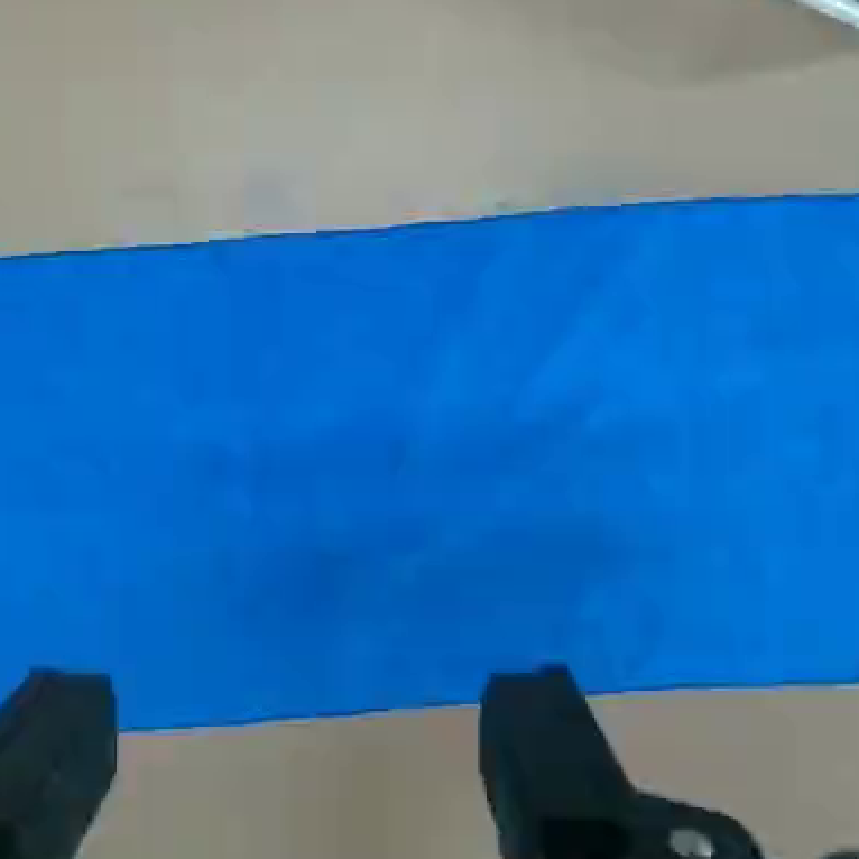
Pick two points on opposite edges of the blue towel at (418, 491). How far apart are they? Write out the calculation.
True size ≈ 33.7 cm
Edge pixels: (402, 228), (431, 703)
Apparent size = √((431 − 402)² + (703 − 228)²) = 476 px
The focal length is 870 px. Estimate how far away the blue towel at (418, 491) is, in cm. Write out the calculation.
Distance from the camera = focal length × true size ÷ apparent size = 870 × 33.7 ÷ 476 = 61.6 cm
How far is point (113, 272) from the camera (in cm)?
58.4
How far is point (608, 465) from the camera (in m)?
0.601
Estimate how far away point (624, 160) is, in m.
0.572
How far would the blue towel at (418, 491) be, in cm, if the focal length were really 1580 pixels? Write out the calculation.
Distance from the camera = focal length × true size ÷ apparent size = 1580 × 33.7 ÷ 476 = 111.9 cm
